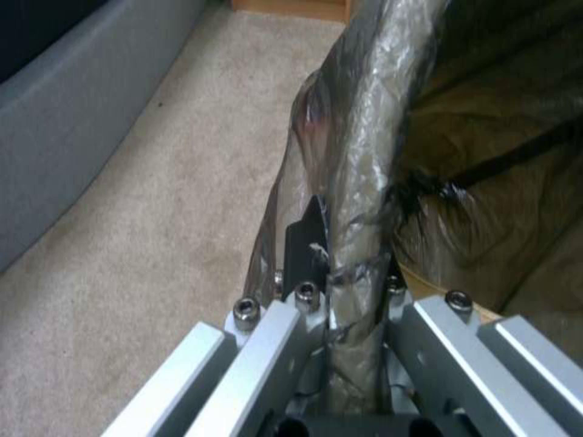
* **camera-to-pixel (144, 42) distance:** 68.7 cm
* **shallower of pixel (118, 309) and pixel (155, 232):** Pixel (118, 309)
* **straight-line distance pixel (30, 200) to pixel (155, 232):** 20.7 cm
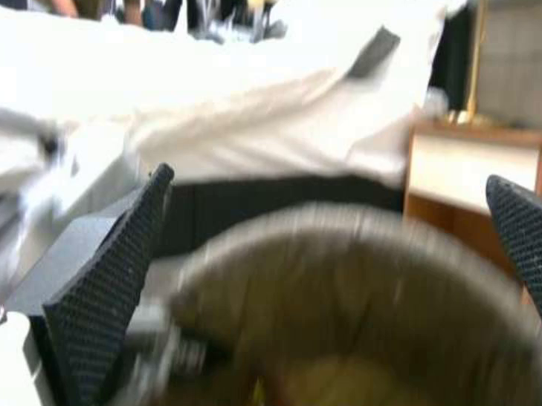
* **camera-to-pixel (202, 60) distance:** 76.6 cm
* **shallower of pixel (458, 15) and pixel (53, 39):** Pixel (53, 39)
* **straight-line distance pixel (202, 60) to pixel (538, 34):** 99.7 cm
